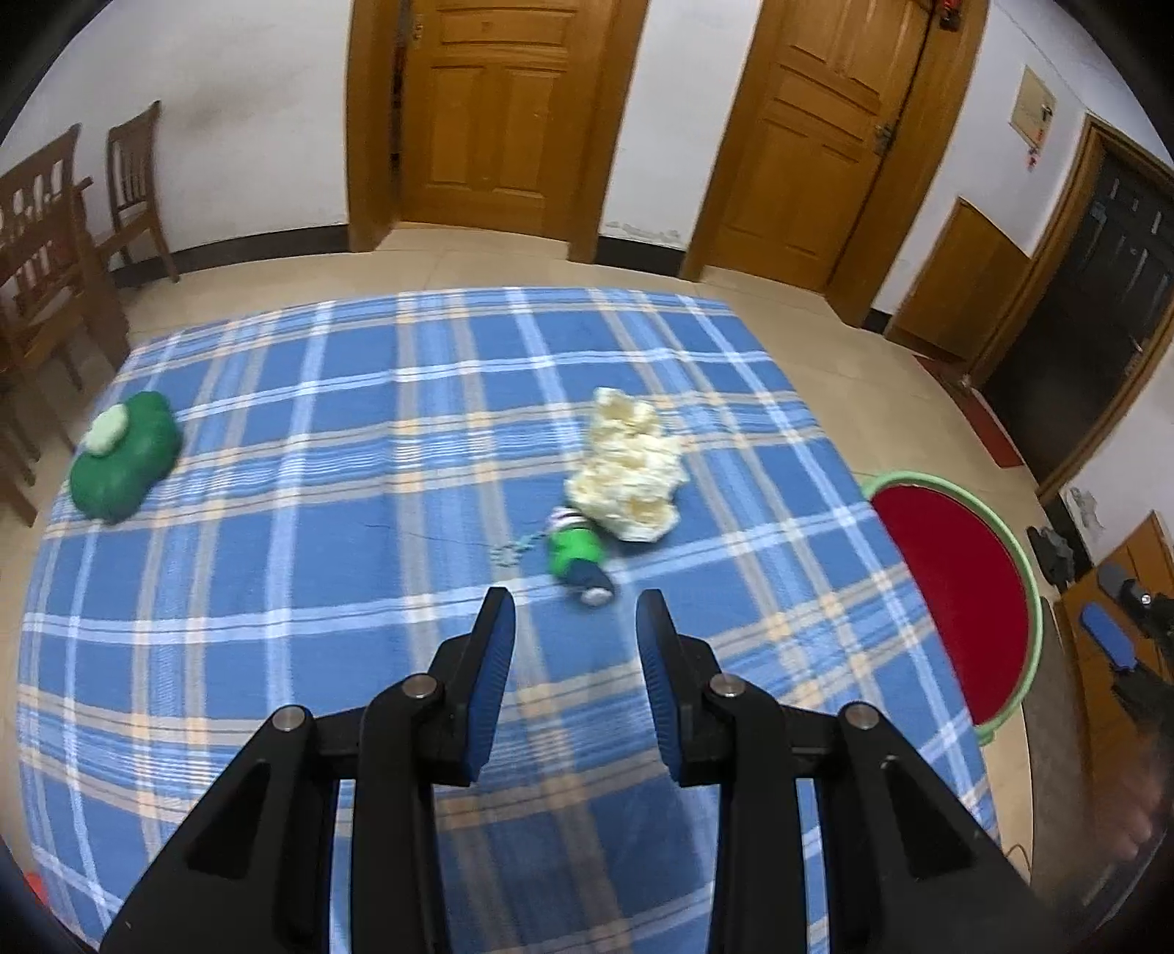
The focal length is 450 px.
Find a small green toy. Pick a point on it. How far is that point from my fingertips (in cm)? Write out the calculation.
Where the fingertips would meet: pixel (580, 602), depth: about 13.1 cm
Small green toy: pixel (577, 551), depth: about 18.1 cm
Forward = object depth - fingertip depth = 18.1 - 13.1 = 5.0 cm
Right of the fingertips: about -0.1 cm
Down from the fingertips: about -0.8 cm
Straight-line distance = sqrt(forward^2 + right^2 + down^2) = sqrt(5.0^2 + (-0.1)^2 + (-0.8)^2) = 5.1 cm
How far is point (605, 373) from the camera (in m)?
0.286
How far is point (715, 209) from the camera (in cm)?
144.3
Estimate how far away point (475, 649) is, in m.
0.090
